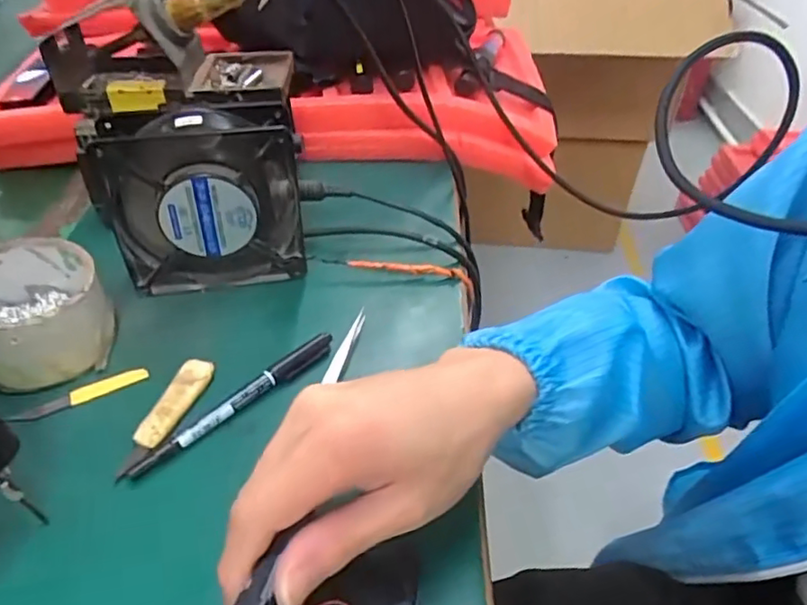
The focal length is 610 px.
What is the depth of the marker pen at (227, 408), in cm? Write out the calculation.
Edge pixels: (126, 478), (332, 338)
Real size parallel to the image plane: about 14.5 cm
Size in the image = sqrt((332 - 126)^2 + (478 - 338)^2) = 249 px
Distance = focal length * real size / size in the image = 610 * 14.5 / 249 = 35.5 cm
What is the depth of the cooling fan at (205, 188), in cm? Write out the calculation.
Edge pixels: (91, 198), (300, 200)
Real size parallel to the image plane: about 14.1 cm
Size in the image = sqrt((300 - 91)^2 + (200 - 198)^2) = 209 px
Distance = focal length * real size / size in the image = 610 * 14.1 / 209 = 41.2 cm
